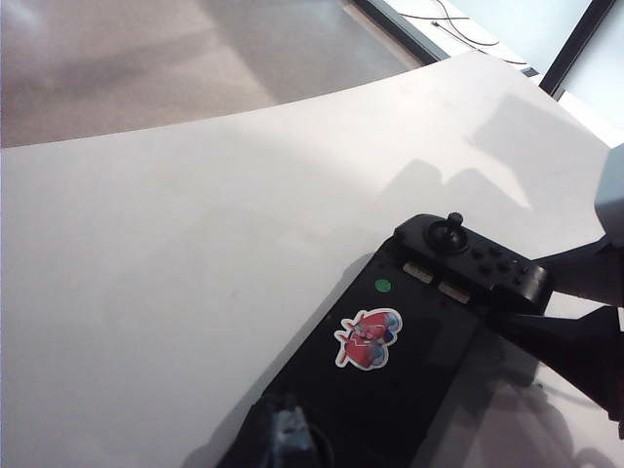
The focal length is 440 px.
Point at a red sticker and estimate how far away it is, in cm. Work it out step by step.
Location: (367, 335)
Edges: (366, 311), (370, 368)
Size in the image = sqrt((370 - 366)^2 + (368 - 311)^2) = 57 px
True size ≈ 3.5 cm
Distance = focal length * true size / size in the image = 440 * 3.5 / 57 = 27.0 cm
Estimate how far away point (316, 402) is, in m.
0.232
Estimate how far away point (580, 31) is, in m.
1.170
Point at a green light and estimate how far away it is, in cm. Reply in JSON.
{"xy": [382, 285], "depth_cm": 28.3}
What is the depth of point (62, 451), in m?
0.221
